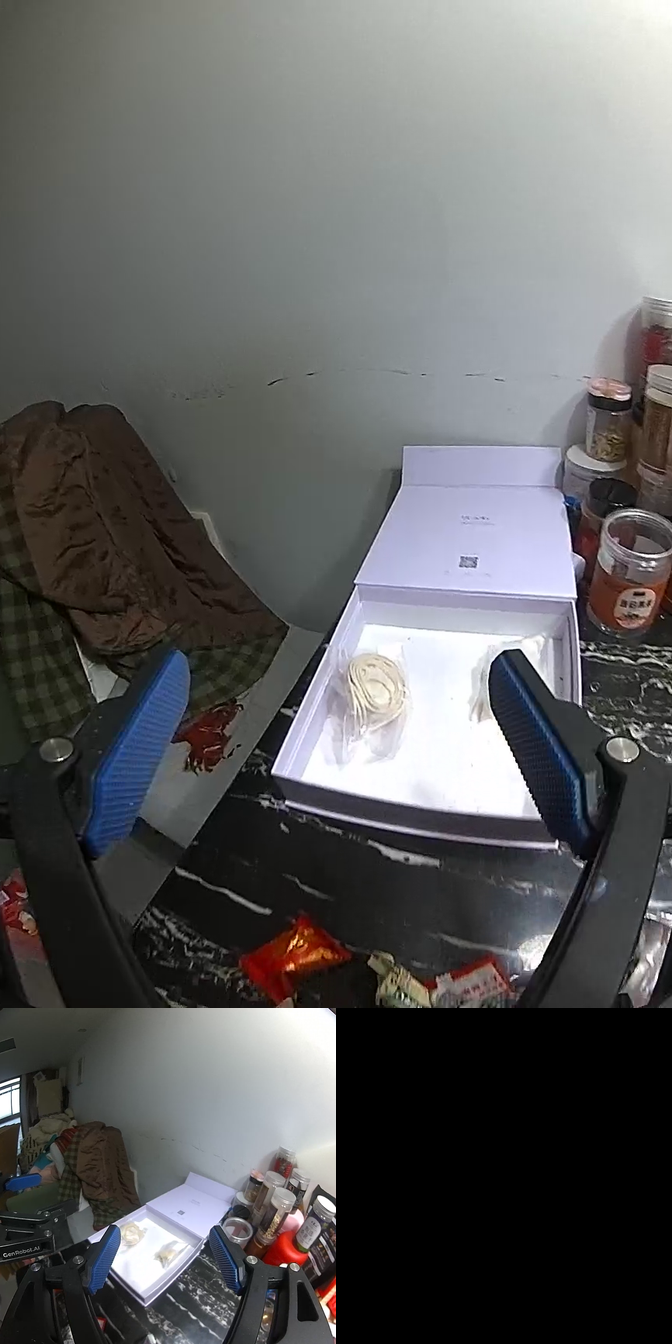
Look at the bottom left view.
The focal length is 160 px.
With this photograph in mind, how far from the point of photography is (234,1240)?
1.122ft

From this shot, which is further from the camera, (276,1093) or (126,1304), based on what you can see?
(276,1093)

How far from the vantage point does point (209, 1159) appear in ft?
2.034

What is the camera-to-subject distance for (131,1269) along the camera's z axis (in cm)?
35.3

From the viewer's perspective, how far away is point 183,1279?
13.40 inches

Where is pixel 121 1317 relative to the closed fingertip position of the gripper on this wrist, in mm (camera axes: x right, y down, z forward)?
(-101, 261, 106)

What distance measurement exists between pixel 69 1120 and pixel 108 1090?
4.251 ft

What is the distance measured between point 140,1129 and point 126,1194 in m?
0.415

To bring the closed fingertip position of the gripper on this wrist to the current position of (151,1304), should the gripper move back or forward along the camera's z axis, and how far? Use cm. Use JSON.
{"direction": "forward", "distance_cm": 14.6}

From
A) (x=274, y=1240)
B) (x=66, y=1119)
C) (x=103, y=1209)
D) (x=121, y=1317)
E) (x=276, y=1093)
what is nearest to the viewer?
(x=121, y=1317)

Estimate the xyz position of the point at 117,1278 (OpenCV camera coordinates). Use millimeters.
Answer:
(-127, 253, 323)

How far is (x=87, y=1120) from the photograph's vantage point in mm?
1580

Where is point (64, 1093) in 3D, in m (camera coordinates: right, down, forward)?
(-1.853, -1.523, 2.150)

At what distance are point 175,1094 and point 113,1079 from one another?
0.639 m

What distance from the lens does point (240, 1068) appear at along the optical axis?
408 mm

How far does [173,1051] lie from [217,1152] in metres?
0.509

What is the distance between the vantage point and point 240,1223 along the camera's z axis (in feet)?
1.272

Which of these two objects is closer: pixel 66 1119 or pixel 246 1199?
pixel 246 1199

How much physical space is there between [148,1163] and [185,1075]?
0.531 metres

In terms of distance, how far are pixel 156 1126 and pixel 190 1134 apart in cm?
21.9

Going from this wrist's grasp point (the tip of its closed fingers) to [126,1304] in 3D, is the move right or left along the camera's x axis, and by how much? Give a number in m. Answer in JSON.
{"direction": "left", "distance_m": 0.094}

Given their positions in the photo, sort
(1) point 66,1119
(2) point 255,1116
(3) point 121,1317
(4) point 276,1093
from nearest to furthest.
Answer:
1. (3) point 121,1317
2. (4) point 276,1093
3. (2) point 255,1116
4. (1) point 66,1119

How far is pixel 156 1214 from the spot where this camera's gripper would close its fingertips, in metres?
0.378

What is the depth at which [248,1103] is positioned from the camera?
437 millimetres

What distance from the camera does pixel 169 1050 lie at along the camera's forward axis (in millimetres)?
578

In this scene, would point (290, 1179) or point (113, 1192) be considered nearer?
point (290, 1179)

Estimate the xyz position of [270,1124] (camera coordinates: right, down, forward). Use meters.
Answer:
(0.321, -0.167, 0.405)
